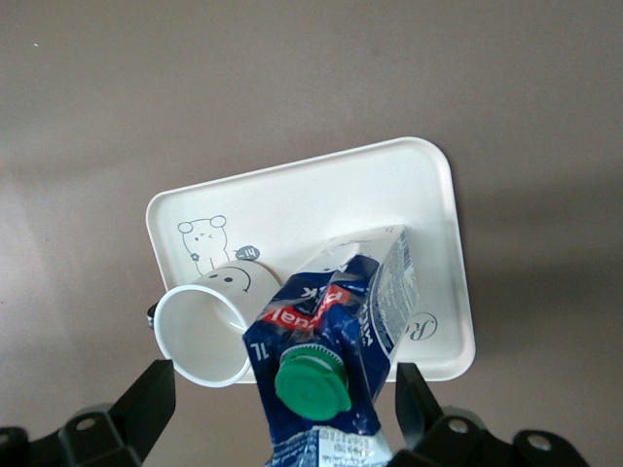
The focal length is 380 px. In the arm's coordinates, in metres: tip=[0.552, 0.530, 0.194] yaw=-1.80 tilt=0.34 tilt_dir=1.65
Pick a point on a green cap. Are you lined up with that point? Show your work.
Green cap: pixel (310, 381)
Where the gripper would land: (289, 372)
Error right in the image ≈ 0.011 m
Error up in the image ≈ -0.002 m
Image right, in the arm's axes = (cos(yaw), sin(yaw)) = (cos(-1.80), sin(-1.80)) = (-0.227, -0.974)
Image up, in the arm's axes = (-sin(yaw), cos(yaw)) = (0.974, -0.227)
Move = error right · image right + error up · image up = 0.011 · (-0.227, -0.974) + (-0.002) · (0.974, -0.227) = (-0.004, -0.010) m
Target = tip + move = (0.552, 0.530) + (-0.004, -0.010) = (0.548, 0.520) m
Distance to move = √((-0.004)² + (-0.010)²) = 0.011 m
Lined up (within 0.02 m)? 0.011 < 0.02, so yes
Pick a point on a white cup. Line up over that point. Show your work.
White cup: pixel (201, 318)
Where the gripper would land: (289, 372)
Error right in the image ≈ -0.162 m
Error up in the image ≈ -0.071 m, after correcting for the viewing angle (in raw pixels, the point is above the landing spot)
Image right, in the arm's axes = (cos(yaw), sin(yaw)) = (cos(-1.80), sin(-1.80)) = (-0.227, -0.974)
Image up, in the arm's axes = (-sin(yaw), cos(yaw)) = (0.974, -0.227)
Move = error right · image right + error up · image up = -0.162 · (-0.227, -0.974) + (-0.071) · (0.974, -0.227) = (-0.032, 0.174) m
Target = tip + move = (0.552, 0.530) + (-0.032, 0.174) = (0.520, 0.704) m
Distance to move = √((-0.032)² + 0.174²) = 0.177 m
Lined up before moving (within 0.02 m)? 0.177 ≥ 0.02, so no
